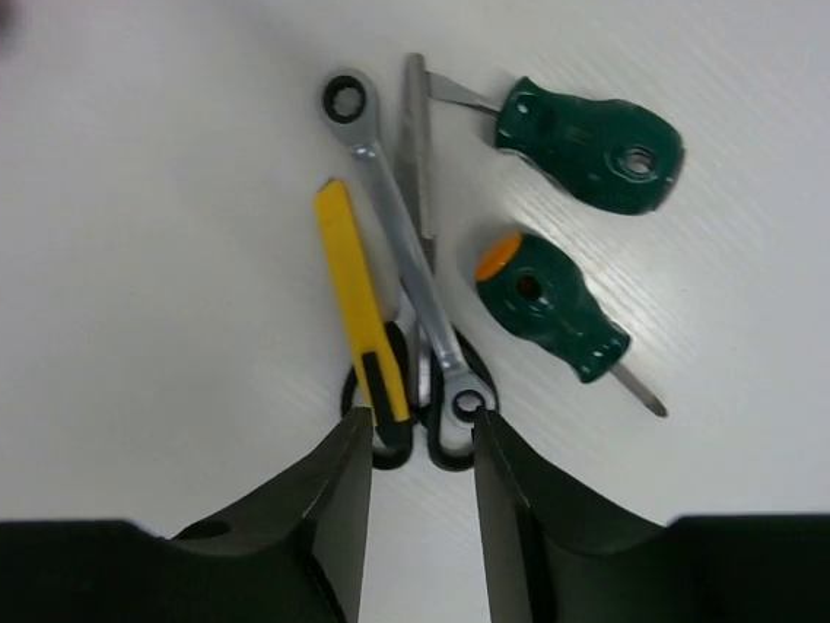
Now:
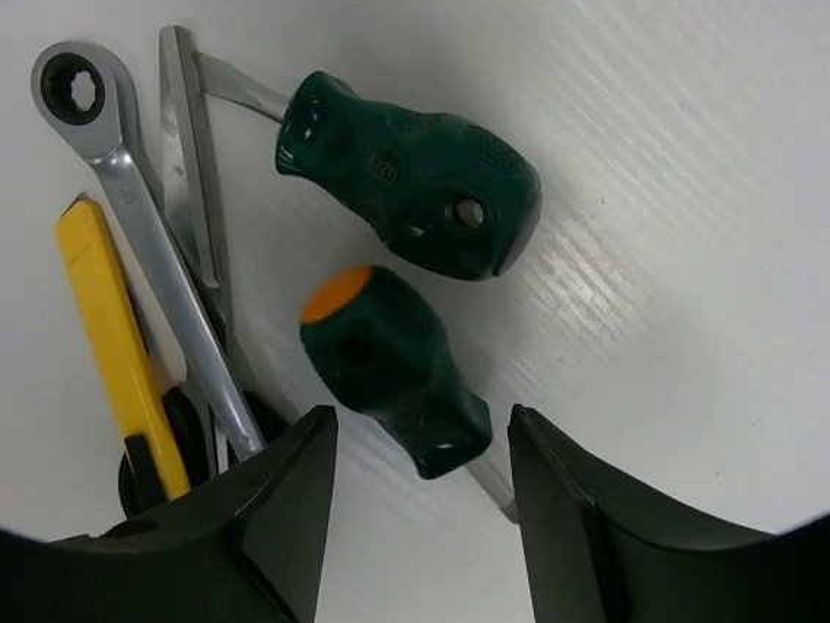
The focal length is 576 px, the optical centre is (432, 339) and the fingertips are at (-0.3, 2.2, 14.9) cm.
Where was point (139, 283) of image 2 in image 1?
[375, 239]
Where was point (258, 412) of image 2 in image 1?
[459, 337]
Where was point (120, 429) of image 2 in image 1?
[353, 348]
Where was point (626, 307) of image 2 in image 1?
[734, 240]
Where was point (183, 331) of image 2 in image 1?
[407, 274]
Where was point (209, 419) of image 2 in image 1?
[415, 346]
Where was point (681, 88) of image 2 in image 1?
[769, 78]
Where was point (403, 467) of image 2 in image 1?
[565, 379]
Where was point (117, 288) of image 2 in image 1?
[360, 242]
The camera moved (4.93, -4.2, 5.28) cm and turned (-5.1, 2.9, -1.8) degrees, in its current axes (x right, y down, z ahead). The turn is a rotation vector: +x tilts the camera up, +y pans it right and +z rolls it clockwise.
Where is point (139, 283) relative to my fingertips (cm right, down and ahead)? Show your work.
Match in image 1: (375, 239)
Lens distortion: small
With the camera's turn undone = (375, 239) rotated by (5.1, -2.9, 1.8) degrees = (348, 182)
Parallax in x = 348 - 139 = 209 px
Pixels from centre = 348 - 432 = -84 px
Depth = (focal length * move right - pixels from centre * move ahead) / parallax = (576 * 4.93 - (-84) * 5.28) / 209 = (2839.68 - (-443.52)) / 209 = 3283.2 / 209 = 15.7 cm
Right of the camera = (x - centre x) * depth / focal length = (139 - 432) * 15.7 / 576 = -8.0 cm
Down from the camera = (y - centre y) * depth / focal length = (283 - 339) * 15.7 / 576 = -1.5 cm
From the fingertips = (right, down, depth) - fingertips = (-8.0, -1.5, 15.7) - (-0.3, 2.2, 14.9) = (-7.7, -3.7, 0.8) cm
Is that point where the fingertips would close? no
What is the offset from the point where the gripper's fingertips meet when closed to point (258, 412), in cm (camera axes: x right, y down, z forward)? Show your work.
Match in image 1: (459, 337)
Lens distortion: small
With the camera's turn undone = (459, 337) rotated by (5.1, -2.9, 1.8) degrees = (431, 286)
Parallax in x = 431 - 258 = 173 px
Pixels from centre = 431 - 432 = -1 px
Depth = (focal length * move right - pixels from centre * move ahead) / parallax = (576 * 4.93 - (-1) * 5.28) / 173 = (2839.68 - (-5.28)) / 173 = 2844.96 / 173 = 16.4 cm
Right of the camera = (x - centre x) * depth / focal length = (258 - 432) * 16.4 / 576 = -5.0 cm
Down from the camera = (y - centre y) * depth / focal length = (412 - 339) * 16.4 / 576 = 2.1 cm
From the fingertips = (right, down, depth) - fingertips = (-5.0, 2.1, 16.4) - (-0.3, 2.2, 14.9) = (-4.7, -0.1, 1.5) cm
Is that point where the fingertips would close? maybe
